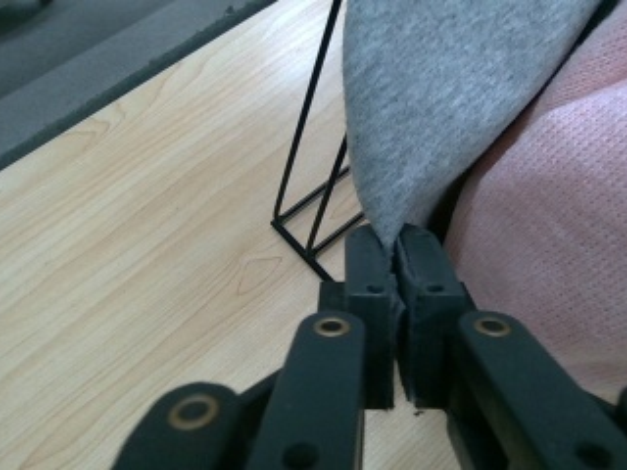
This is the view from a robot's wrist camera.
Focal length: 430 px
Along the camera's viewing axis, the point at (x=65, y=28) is 1373 mm out.
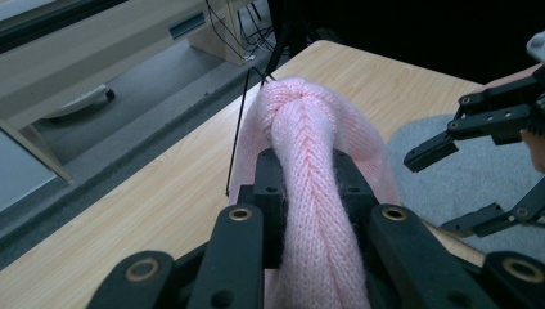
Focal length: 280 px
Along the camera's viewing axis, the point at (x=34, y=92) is 1094 mm out.
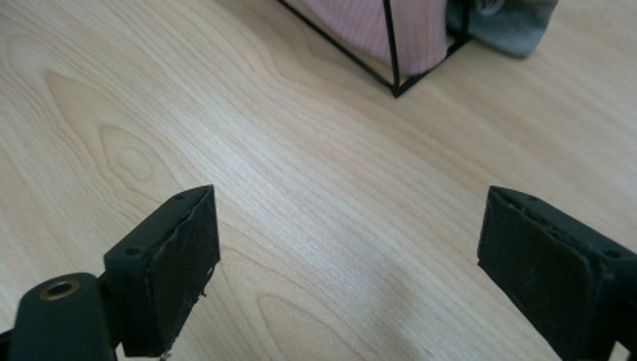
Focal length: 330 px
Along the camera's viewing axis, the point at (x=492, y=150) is 177 mm out.
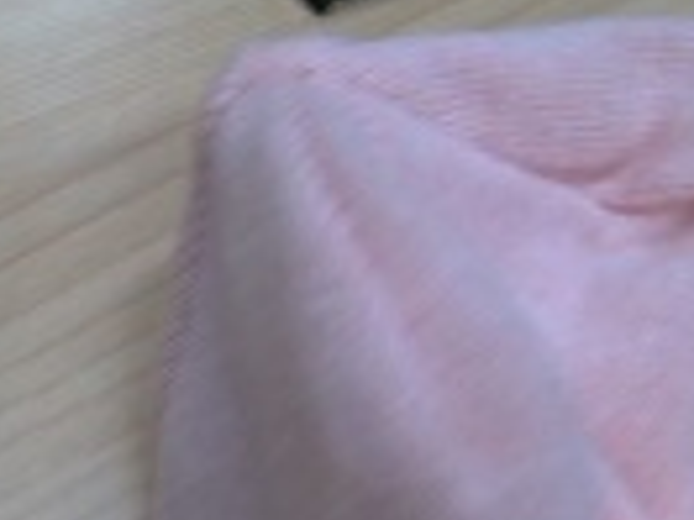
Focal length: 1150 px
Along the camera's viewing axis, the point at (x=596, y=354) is 198 mm out.
